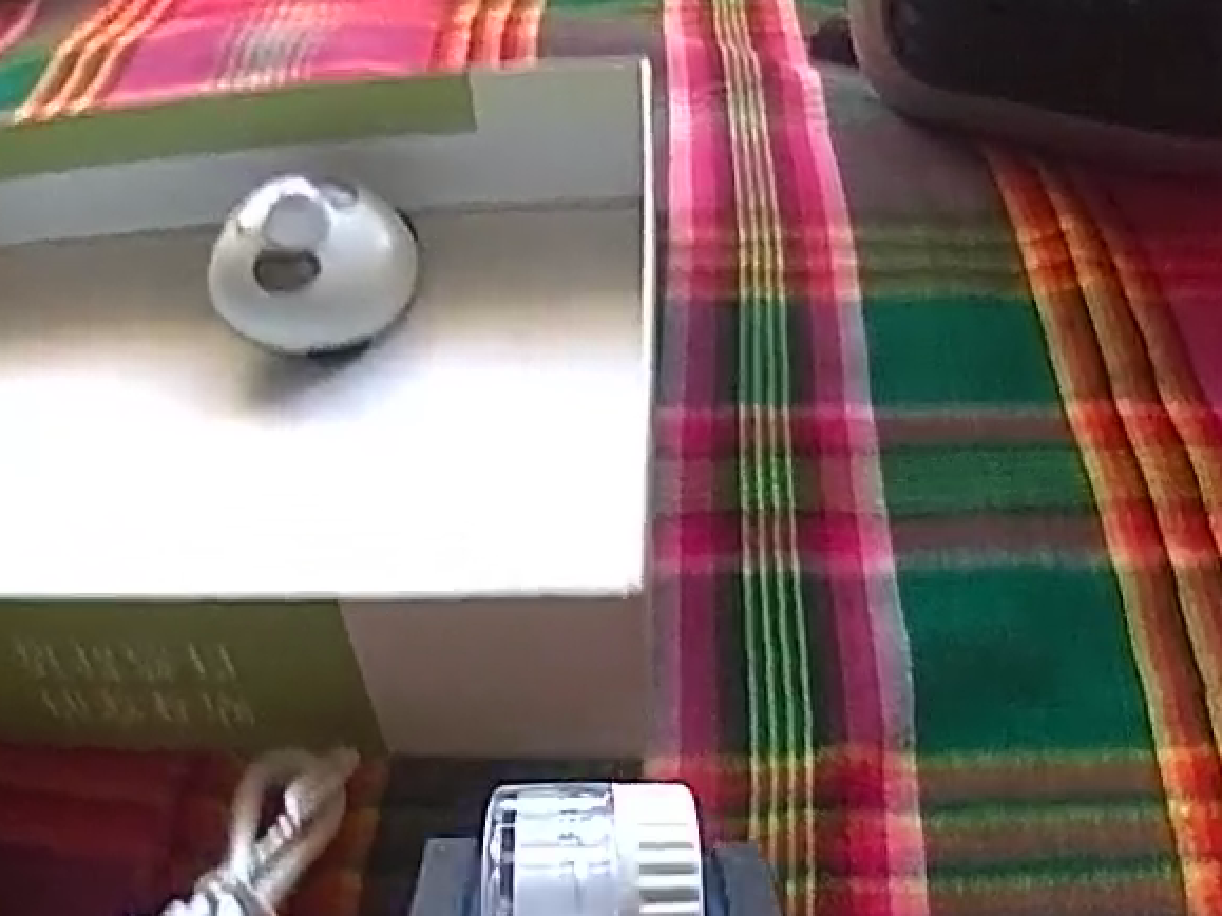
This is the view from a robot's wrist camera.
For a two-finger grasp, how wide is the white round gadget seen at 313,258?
0.041 m

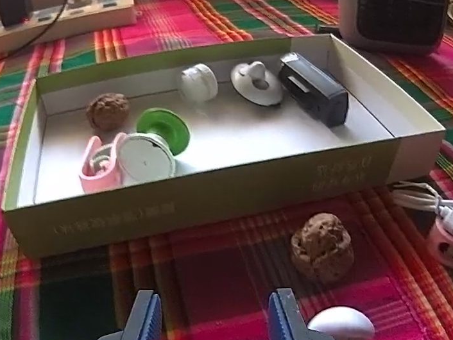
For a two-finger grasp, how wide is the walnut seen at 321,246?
0.027 m

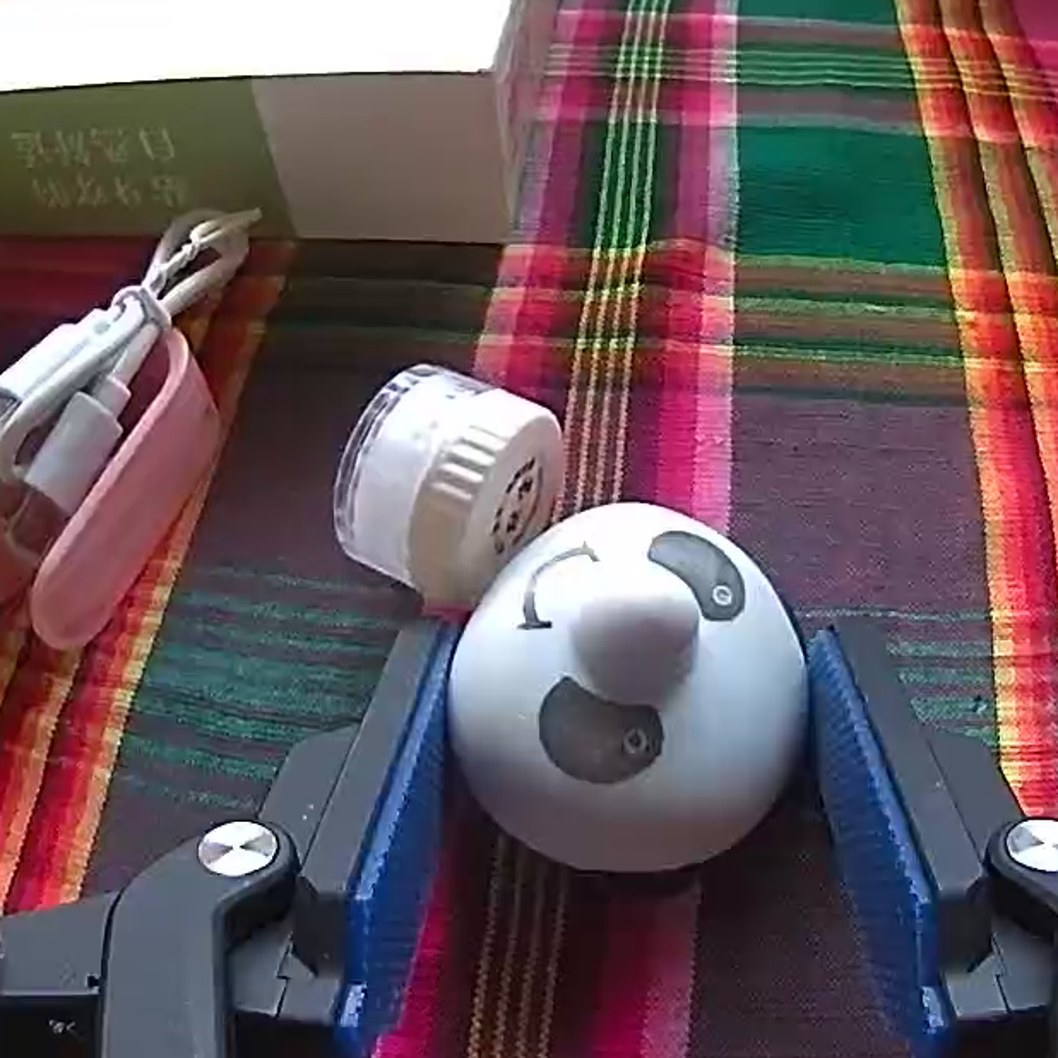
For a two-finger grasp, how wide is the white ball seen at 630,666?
0.040 m

